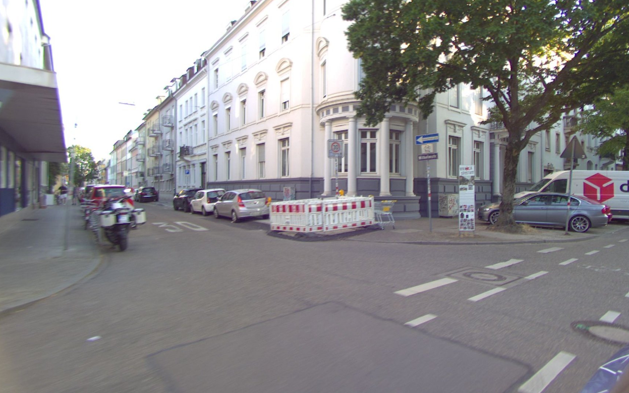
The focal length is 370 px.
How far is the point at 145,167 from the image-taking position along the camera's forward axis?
5966 centimetres

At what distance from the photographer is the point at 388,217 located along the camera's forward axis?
1610cm

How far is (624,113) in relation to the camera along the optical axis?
2013cm

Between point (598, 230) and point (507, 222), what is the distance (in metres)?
4.16

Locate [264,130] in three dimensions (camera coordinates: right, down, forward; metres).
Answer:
(-3.09, -3.93, 22.65)

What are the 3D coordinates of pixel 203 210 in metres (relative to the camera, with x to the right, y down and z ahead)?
(-6.58, 0.79, 21.74)

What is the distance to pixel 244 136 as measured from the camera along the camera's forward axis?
25194mm

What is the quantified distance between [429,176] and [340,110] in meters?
5.62

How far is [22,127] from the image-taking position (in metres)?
11.2

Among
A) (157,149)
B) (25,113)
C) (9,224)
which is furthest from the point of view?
(157,149)

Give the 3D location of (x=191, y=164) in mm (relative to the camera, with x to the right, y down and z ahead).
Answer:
(-12224, -3118, 36368)

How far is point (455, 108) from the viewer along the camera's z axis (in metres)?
19.3

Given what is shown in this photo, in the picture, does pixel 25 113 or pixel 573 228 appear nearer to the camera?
pixel 25 113

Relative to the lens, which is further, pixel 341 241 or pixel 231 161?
pixel 231 161

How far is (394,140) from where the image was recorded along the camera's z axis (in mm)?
16929

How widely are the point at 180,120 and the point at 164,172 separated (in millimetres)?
6631

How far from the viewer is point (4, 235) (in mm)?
10803

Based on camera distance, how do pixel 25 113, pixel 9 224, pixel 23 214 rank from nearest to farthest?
pixel 25 113 < pixel 9 224 < pixel 23 214

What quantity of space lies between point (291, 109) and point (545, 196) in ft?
42.3

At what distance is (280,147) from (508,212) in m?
12.8

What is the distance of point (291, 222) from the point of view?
12.7 m

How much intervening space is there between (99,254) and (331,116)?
1143cm

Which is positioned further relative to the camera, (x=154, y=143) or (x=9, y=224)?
(x=154, y=143)
